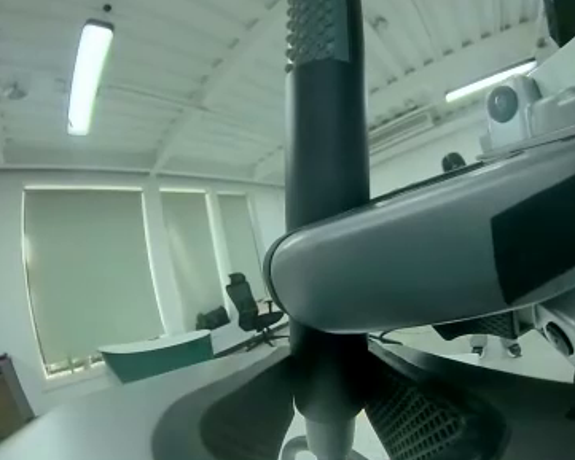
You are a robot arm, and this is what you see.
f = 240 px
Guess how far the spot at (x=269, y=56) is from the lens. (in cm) 199.8 centimeters.
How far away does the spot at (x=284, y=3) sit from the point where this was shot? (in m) 1.392 meters.
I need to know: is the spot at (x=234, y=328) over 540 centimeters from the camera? Nope.
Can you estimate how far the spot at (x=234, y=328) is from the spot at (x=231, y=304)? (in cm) 39.3 centimeters.
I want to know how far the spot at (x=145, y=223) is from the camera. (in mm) 3386 millimeters.
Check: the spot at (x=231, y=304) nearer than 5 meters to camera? Yep.
